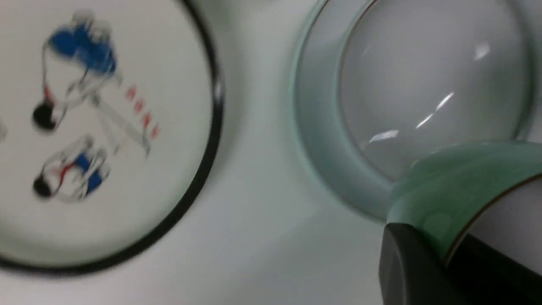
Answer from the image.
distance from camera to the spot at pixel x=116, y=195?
9.9 in

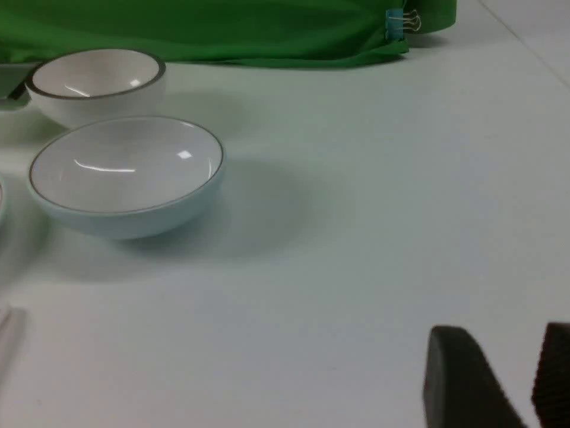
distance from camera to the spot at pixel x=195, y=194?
13.2 in

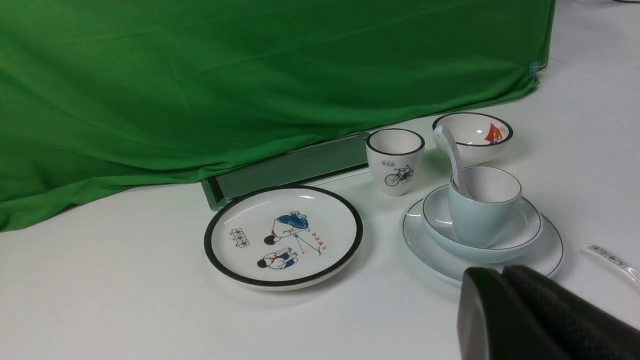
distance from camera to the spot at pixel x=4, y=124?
22.9 in

